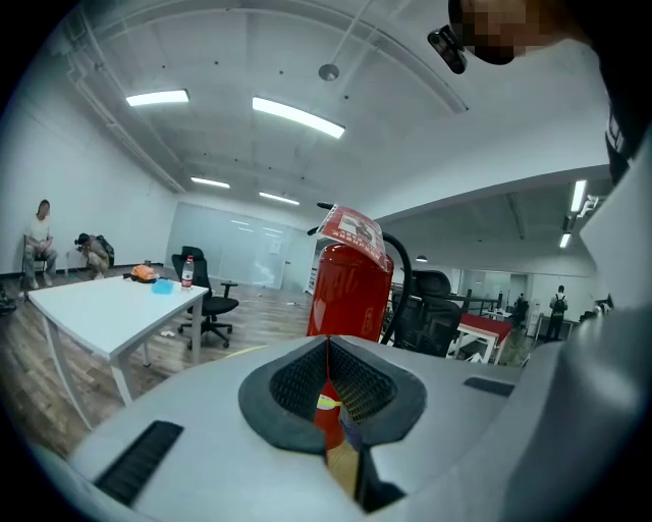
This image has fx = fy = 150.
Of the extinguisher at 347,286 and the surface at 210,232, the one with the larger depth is the surface at 210,232.
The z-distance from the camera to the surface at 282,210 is 5.6 m.
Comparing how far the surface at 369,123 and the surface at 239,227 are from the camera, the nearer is the surface at 369,123.
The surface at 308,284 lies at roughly 5.9 m from the camera.
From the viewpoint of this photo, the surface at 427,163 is 1.8 m away.
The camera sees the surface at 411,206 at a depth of 2.1 m.
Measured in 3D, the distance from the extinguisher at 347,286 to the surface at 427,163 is 2.7 m.
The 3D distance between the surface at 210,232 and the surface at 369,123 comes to 5.6 m.
